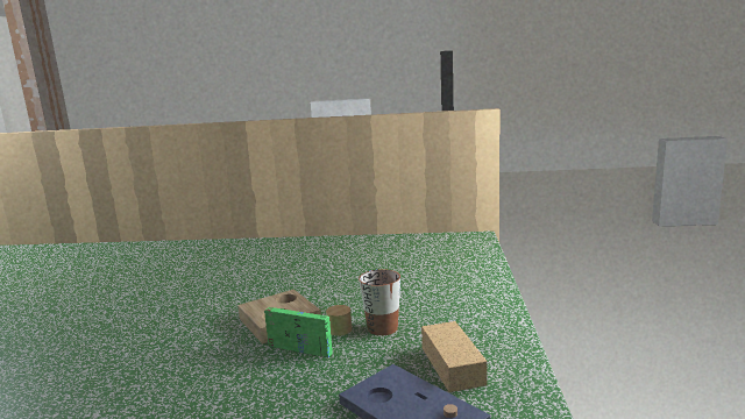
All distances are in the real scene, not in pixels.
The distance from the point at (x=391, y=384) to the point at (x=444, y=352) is 7.8 centimeters.
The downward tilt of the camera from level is 16 deg.
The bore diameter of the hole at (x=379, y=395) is 3.1 centimeters.
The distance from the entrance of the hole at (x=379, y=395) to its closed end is 0.6 centimeters.
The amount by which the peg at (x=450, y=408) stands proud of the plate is 0.7 centimeters.
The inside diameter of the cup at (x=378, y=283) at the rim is 5.7 centimeters.
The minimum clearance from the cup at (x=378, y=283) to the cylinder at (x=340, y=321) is 2.0 centimeters.
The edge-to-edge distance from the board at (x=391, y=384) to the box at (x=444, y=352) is 1.5 centimeters.
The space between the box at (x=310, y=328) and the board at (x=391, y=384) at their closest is 9.1 centimeters.
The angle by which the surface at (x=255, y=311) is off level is 0 deg.
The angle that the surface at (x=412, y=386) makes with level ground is 1 deg.
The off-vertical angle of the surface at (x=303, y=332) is 0 deg.
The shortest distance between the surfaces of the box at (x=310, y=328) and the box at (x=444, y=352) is 12.4 centimeters.
